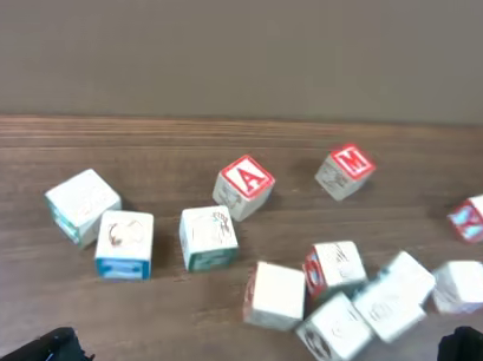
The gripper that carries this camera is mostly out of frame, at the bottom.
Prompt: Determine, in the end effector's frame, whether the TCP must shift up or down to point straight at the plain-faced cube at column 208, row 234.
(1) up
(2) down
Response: (2) down

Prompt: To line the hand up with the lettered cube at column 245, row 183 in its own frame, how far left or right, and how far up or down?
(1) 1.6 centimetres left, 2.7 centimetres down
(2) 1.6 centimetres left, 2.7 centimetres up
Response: (1) 1.6 centimetres left, 2.7 centimetres down

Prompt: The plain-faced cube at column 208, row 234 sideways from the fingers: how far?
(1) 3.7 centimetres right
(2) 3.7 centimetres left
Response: (2) 3.7 centimetres left

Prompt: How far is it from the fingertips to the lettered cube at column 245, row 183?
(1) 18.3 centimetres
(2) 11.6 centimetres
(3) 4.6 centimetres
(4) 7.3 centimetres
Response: (1) 18.3 centimetres

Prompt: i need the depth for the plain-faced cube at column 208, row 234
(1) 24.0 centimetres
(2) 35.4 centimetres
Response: (1) 24.0 centimetres

